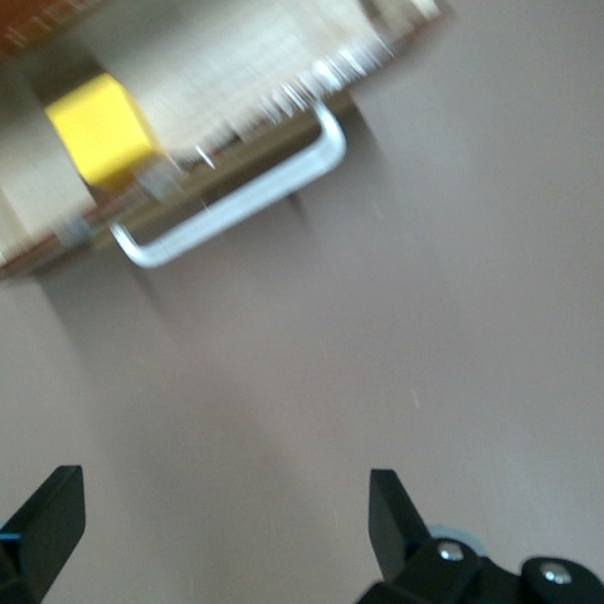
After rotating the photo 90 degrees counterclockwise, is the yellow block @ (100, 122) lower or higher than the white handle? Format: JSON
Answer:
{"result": "lower"}
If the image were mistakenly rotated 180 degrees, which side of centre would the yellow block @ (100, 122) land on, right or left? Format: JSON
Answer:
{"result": "right"}
